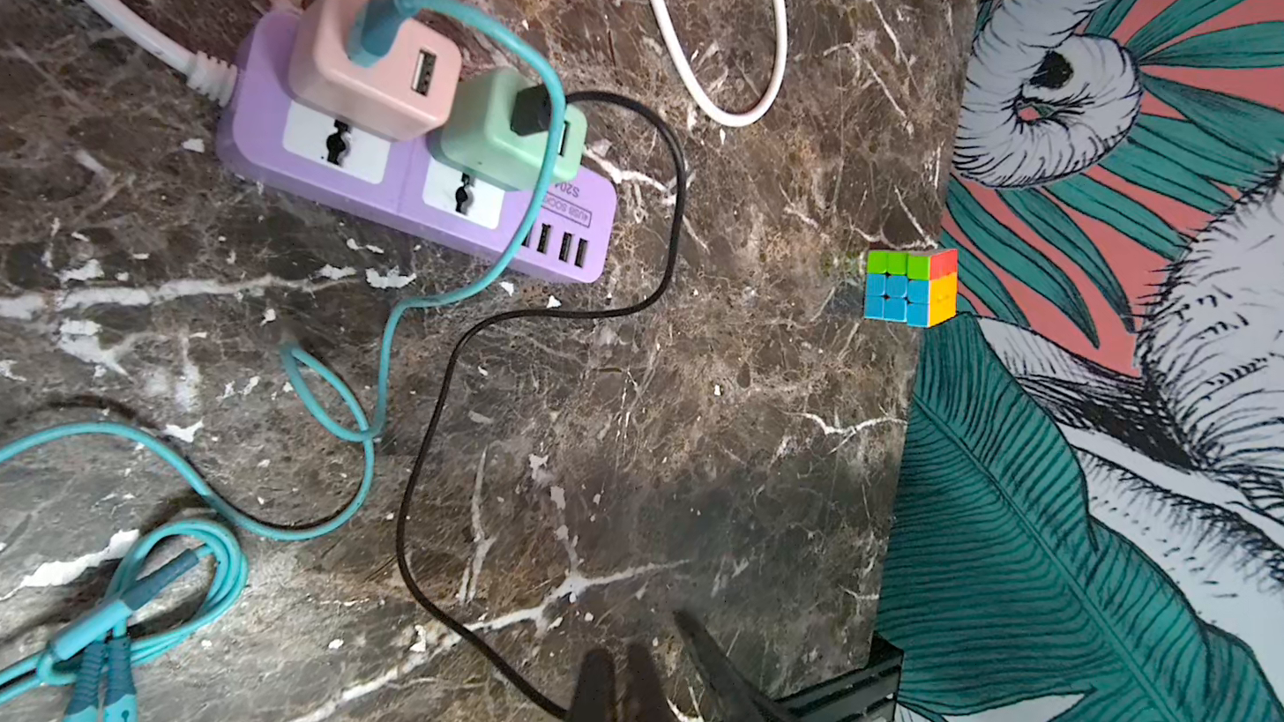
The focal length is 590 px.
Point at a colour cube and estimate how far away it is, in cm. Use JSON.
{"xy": [911, 281], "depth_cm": 49.3}
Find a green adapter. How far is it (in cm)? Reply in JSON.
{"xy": [488, 142], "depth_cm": 19.6}
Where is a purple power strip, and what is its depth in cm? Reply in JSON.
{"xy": [282, 145], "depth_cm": 19.4}
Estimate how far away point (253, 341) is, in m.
0.221
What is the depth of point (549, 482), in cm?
31.7
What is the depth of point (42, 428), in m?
0.178
